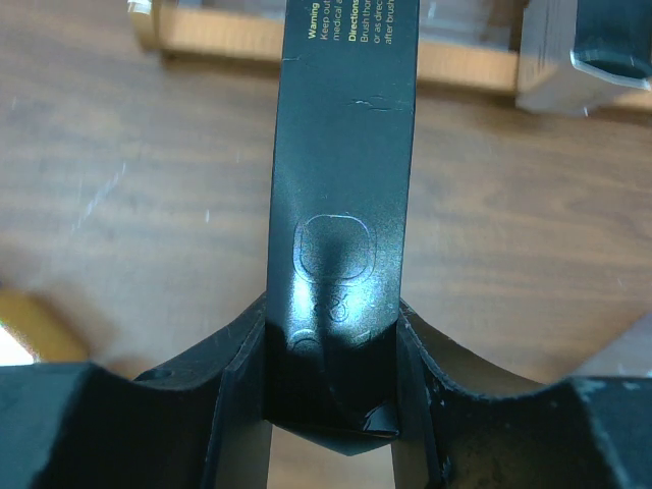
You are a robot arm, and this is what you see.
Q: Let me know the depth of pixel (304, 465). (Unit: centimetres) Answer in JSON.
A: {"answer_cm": 22.3}
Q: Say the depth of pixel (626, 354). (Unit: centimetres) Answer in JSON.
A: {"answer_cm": 22.9}
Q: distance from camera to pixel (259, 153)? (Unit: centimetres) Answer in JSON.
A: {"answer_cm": 22.7}
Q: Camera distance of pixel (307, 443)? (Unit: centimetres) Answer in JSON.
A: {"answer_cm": 22.4}
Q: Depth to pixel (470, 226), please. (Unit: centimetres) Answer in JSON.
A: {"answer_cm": 24.0}
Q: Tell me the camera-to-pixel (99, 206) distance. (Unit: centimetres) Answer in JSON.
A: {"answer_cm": 21.6}
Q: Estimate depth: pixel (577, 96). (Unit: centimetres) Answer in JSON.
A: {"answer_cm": 19.5}
